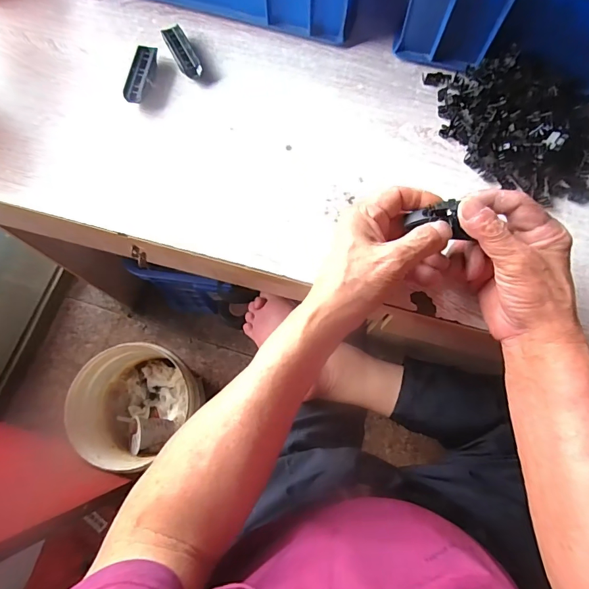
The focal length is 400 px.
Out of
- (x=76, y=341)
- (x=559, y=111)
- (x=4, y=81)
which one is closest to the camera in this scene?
(x=559, y=111)

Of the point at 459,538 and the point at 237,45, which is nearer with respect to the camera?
the point at 459,538

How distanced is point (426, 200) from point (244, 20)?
32.3 cm

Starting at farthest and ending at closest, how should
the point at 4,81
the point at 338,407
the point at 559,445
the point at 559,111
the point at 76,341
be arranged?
1. the point at 76,341
2. the point at 338,407
3. the point at 4,81
4. the point at 559,111
5. the point at 559,445

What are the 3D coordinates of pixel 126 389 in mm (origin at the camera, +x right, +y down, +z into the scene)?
(-430, 243, 1018)

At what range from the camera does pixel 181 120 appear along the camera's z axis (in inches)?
16.98

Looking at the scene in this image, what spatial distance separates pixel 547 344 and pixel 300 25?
41.0cm

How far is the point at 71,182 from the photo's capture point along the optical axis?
0.413 m

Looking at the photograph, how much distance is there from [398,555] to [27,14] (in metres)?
0.670

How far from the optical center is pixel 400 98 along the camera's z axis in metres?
0.435

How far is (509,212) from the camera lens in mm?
313

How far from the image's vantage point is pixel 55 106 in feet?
1.409

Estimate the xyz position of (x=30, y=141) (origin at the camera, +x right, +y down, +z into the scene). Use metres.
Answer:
(-0.279, -0.162, 0.420)

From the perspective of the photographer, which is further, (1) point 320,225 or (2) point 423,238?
(1) point 320,225

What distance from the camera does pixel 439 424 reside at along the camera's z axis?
54.3 cm

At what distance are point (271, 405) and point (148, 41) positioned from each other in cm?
43.0

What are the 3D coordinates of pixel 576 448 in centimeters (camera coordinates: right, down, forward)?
(19.7, 10.7, 27.7)

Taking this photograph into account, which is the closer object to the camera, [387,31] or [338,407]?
[387,31]

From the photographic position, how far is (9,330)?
1.230 m

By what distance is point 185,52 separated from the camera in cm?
43.1

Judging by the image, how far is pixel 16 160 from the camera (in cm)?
41.3

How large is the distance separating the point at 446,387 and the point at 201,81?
1.602 feet

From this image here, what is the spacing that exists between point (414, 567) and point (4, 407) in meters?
1.166
